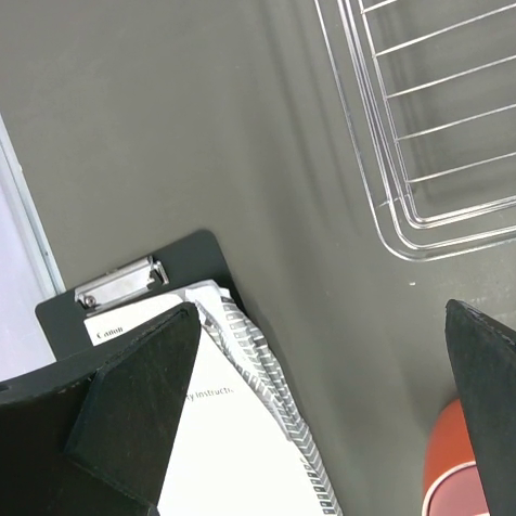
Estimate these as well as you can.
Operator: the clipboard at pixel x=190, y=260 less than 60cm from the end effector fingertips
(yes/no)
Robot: yes
